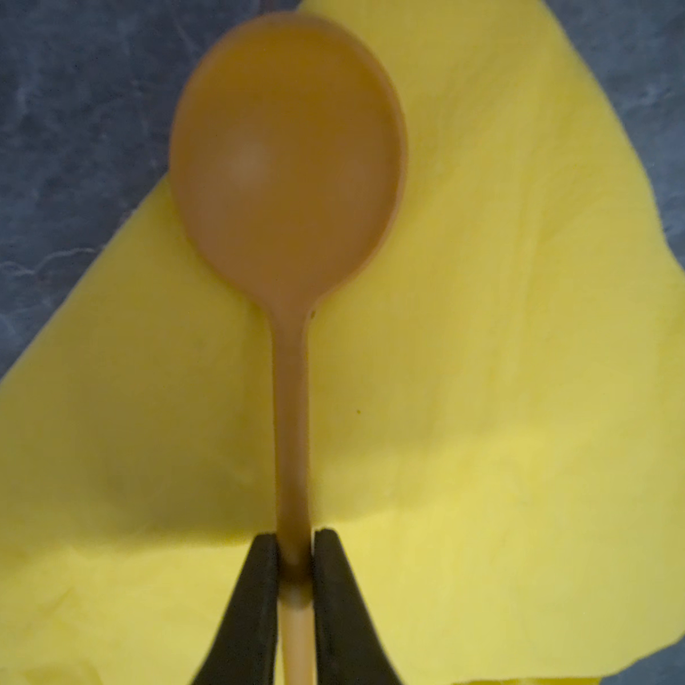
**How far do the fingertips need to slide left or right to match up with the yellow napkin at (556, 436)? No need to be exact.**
To line the gripper up with the yellow napkin at (556, 436), it needs to move 7 centimetres to the right.

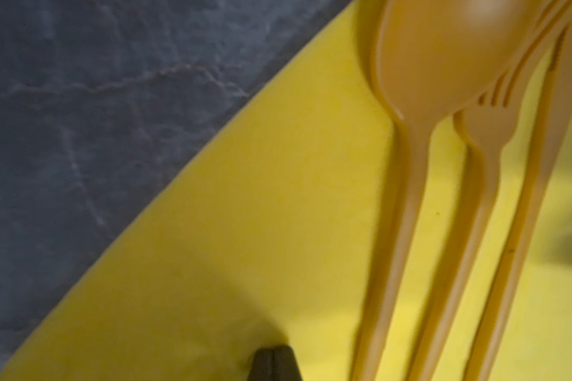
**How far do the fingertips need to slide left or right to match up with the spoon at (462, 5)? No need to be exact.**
To line the gripper up with the spoon at (462, 5), it needs to move 5 centimetres to the right.

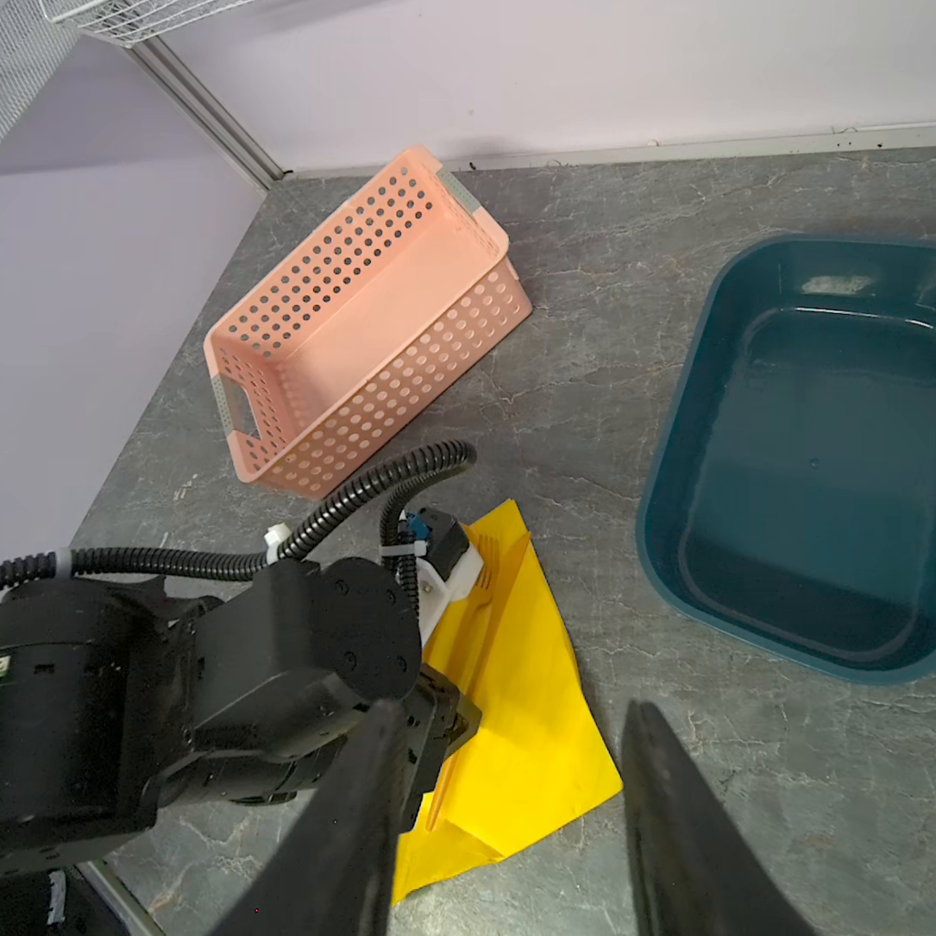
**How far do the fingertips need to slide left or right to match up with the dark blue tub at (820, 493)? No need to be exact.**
To line the gripper up with the dark blue tub at (820, 493), it needs to move 20 centimetres to the right.

